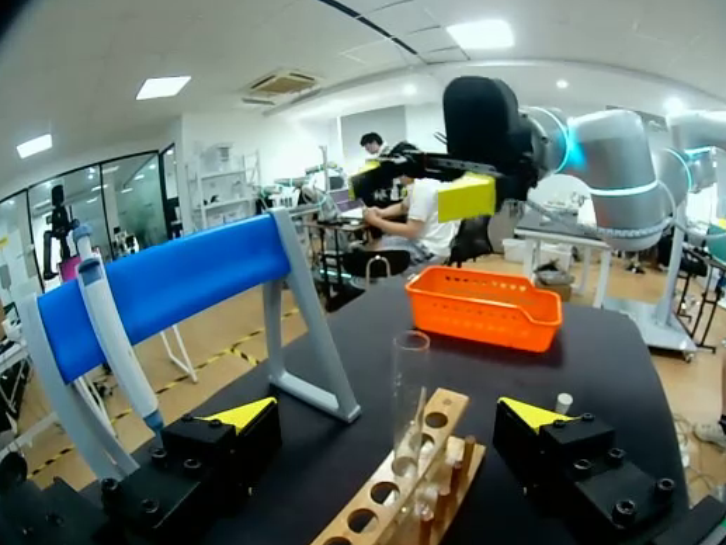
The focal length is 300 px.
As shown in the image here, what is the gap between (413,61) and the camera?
3.08 m

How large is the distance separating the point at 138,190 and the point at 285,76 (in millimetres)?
3436

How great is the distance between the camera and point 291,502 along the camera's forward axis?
242mm

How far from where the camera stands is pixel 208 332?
2.24 meters

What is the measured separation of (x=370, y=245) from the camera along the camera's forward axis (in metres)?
2.27

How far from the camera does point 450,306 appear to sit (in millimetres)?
508

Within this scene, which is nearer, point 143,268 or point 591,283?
point 143,268

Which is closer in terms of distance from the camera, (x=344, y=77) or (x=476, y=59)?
(x=476, y=59)

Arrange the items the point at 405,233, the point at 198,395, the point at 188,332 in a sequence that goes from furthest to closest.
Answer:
the point at 188,332 > the point at 405,233 > the point at 198,395

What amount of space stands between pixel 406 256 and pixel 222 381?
4.354 feet

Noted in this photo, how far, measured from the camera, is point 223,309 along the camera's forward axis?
268.3 centimetres

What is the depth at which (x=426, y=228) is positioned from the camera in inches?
76.31

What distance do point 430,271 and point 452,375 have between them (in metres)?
0.27

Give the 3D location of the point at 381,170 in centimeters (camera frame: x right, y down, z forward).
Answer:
(1.5, -8.7, 24.3)

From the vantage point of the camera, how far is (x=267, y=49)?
2363 millimetres

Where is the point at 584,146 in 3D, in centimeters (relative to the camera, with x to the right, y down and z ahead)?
(25.7, -15.6, 25.7)

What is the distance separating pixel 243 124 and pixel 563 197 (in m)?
5.60

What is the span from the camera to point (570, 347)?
1.439 ft

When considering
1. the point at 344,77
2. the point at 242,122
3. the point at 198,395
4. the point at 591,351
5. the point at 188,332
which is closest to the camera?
the point at 591,351

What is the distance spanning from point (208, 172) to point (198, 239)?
15.488ft

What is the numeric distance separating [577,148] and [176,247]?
44.5 cm

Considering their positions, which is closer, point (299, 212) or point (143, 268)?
point (143, 268)

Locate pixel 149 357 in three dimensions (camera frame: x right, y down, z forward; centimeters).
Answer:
(-176.1, 64.8, 190.7)
